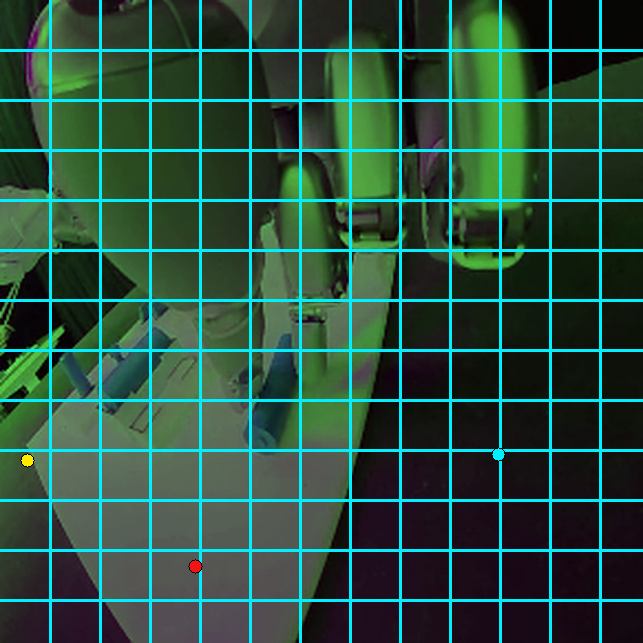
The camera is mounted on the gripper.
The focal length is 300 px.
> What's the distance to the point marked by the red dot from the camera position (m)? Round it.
about 0.09 meters
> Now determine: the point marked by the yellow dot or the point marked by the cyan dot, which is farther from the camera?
the point marked by the yellow dot
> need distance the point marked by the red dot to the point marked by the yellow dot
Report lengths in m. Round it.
about 0.29 meters
